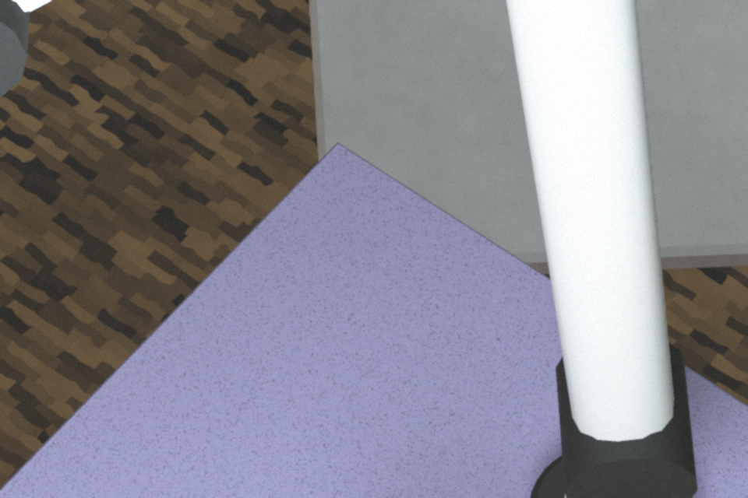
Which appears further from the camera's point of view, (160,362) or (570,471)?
(160,362)

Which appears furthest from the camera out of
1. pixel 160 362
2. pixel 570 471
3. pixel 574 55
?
pixel 160 362

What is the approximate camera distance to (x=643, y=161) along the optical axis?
1217 mm

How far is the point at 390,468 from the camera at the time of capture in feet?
5.19

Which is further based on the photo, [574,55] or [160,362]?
[160,362]

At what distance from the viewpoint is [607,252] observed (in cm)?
125.4

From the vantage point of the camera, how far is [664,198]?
220.1 cm

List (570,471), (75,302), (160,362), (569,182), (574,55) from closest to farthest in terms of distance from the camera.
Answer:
1. (574,55)
2. (569,182)
3. (570,471)
4. (160,362)
5. (75,302)

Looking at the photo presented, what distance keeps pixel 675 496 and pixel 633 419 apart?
0.07 m

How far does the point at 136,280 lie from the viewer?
106.12 inches

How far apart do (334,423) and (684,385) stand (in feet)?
0.81

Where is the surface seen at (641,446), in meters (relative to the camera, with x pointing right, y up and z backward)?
(0.140, -0.103, -1.402)

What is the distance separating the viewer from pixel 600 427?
1.40m

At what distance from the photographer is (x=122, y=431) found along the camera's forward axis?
159.3 cm

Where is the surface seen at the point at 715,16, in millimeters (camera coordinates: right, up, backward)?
(294, 200, -2306)

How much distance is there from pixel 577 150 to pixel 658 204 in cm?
102.4

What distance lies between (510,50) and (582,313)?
99.9 cm

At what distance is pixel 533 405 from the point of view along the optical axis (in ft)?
5.27

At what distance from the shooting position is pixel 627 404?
4.506 feet

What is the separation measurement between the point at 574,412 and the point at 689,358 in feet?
4.12

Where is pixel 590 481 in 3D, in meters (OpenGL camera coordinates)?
(0.115, -0.123, -1.417)

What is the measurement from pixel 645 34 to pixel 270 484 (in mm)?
841
